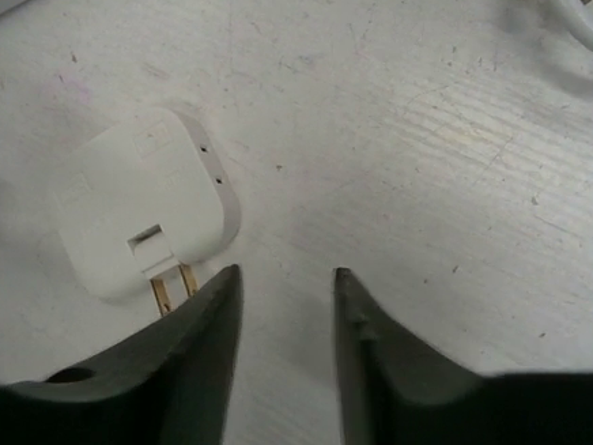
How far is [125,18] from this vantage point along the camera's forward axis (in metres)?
0.207

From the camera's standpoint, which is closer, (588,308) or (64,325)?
(588,308)

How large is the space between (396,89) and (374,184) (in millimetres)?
33

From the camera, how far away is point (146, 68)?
20.6cm

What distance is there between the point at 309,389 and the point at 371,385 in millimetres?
126

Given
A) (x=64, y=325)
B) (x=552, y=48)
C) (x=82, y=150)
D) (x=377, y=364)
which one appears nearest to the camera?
(x=377, y=364)

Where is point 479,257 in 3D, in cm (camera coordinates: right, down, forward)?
(6.1, 1.2, 17.6)

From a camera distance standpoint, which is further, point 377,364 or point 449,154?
point 449,154

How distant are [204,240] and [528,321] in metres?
0.112

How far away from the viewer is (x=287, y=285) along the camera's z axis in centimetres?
19.4

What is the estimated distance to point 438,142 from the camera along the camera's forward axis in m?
0.177

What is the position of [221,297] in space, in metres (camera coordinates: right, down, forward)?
(-0.017, 0.017, 0.118)

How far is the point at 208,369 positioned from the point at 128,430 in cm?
4.5

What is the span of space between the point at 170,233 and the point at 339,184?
6.2 centimetres

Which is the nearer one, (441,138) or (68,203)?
(441,138)

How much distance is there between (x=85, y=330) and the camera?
0.218 meters

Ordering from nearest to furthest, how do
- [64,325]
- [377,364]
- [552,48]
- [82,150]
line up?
[377,364] < [552,48] < [82,150] < [64,325]

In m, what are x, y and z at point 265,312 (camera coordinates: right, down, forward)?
(-0.011, 0.033, 0.197)

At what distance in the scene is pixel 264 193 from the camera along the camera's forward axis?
195 millimetres

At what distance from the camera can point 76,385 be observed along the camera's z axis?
2.70 inches

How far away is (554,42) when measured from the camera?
0.546 ft

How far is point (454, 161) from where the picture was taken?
0.578 ft

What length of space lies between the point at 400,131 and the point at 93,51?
125 mm
